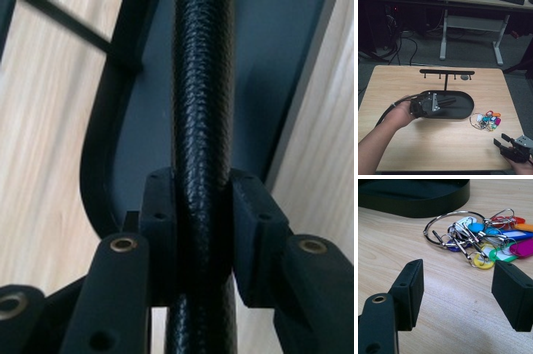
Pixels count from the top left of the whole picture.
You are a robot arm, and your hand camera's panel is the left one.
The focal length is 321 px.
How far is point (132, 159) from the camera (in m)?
0.28
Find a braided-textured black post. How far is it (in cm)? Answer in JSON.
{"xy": [202, 111], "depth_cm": 9.7}
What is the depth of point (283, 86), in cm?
21.5
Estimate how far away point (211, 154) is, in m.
0.10
